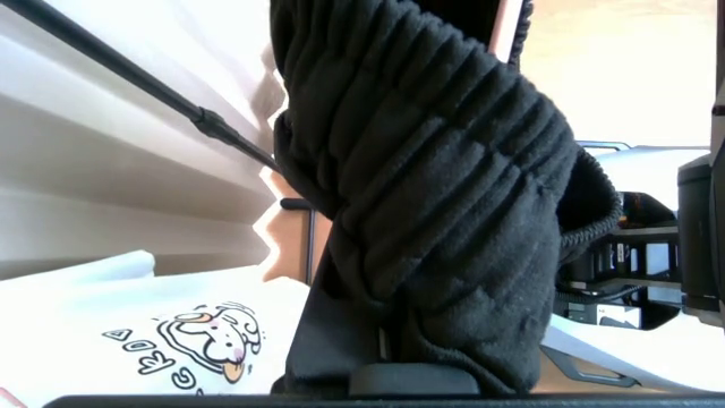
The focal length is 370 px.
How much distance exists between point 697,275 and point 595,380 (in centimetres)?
76.6

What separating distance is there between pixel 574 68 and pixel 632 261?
69.6 cm

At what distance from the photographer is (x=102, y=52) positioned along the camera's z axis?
34.0 cm

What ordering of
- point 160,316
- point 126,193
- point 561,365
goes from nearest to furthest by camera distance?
point 160,316 < point 126,193 < point 561,365

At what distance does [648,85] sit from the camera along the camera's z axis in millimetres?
1152

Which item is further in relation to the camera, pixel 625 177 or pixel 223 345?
pixel 625 177

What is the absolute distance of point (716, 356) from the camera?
0.83 metres

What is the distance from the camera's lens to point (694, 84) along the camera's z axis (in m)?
1.12

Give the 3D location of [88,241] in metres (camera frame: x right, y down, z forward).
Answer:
(-0.443, 0.062, 0.606)

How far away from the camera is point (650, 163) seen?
895 millimetres

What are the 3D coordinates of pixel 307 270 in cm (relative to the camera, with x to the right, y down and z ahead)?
(-16.8, 22.4, 125.9)

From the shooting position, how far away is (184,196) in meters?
0.87

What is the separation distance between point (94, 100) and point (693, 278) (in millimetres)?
874

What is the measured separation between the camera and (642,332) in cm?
90.3

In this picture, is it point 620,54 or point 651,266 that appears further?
point 620,54

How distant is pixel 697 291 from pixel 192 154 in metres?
0.93

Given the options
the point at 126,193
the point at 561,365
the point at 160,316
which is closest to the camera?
the point at 160,316

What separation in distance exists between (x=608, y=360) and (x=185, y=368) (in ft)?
3.33

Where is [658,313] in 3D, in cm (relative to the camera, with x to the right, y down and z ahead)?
(75.1, 27.0, 90.1)

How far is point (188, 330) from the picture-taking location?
1.698 feet

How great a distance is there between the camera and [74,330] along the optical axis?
1.318 ft

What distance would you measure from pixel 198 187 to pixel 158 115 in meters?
0.21

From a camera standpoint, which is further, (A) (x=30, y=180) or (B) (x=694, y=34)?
(B) (x=694, y=34)
